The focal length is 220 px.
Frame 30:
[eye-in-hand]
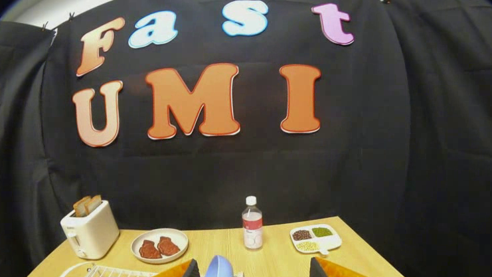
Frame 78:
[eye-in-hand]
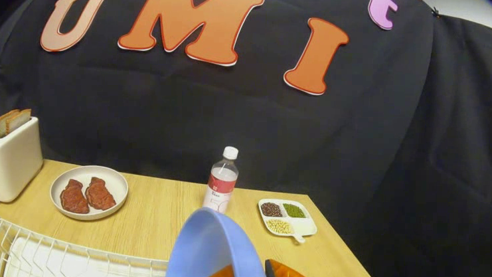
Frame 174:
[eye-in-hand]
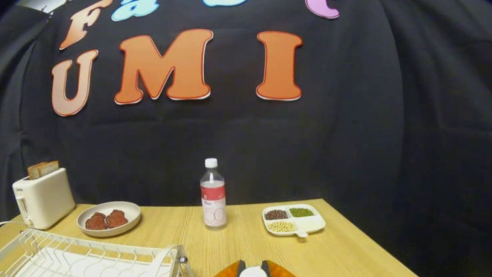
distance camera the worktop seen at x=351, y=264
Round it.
The camera is 29 cm from the worktop seen at x=351, y=264.
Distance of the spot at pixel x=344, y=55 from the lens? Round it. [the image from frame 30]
It's about 76 cm away.
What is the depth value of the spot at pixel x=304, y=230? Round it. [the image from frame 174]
42 cm or so.
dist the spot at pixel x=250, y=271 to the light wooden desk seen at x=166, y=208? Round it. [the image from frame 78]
roughly 41 cm
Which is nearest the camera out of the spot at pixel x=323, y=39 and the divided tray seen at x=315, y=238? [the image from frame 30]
Going with the divided tray seen at x=315, y=238.
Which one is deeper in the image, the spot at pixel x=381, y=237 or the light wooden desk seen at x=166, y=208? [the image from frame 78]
It would be the spot at pixel x=381, y=237.
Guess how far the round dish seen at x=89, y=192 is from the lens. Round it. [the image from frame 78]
Looks like 38 cm.
